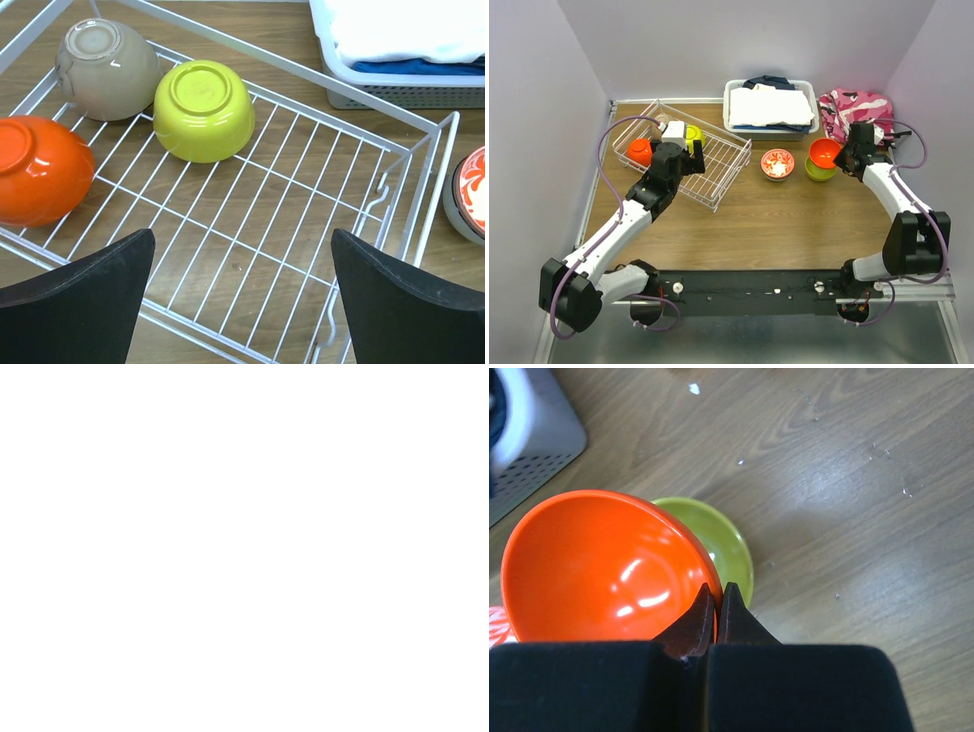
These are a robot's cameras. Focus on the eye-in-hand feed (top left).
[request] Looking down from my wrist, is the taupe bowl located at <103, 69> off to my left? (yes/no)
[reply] yes
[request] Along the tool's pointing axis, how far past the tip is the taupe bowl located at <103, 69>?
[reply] around 0.212 meters
